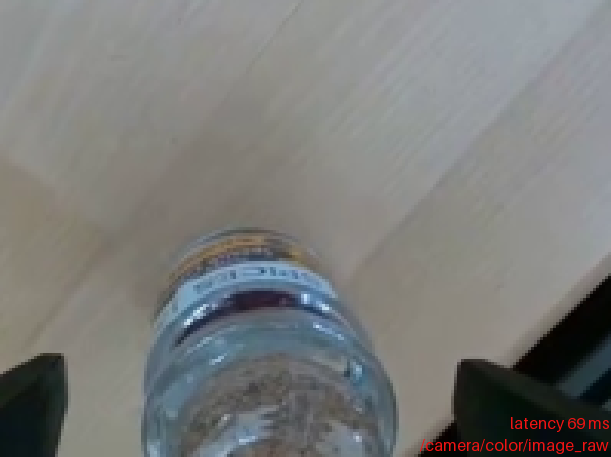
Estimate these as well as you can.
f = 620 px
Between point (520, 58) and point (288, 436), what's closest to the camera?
point (288, 436)
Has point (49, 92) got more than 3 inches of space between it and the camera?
yes
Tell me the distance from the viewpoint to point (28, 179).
4.9 inches
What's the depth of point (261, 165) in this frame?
5.3 inches
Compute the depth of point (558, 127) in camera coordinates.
5.7 inches
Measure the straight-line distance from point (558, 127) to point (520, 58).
0.7 inches
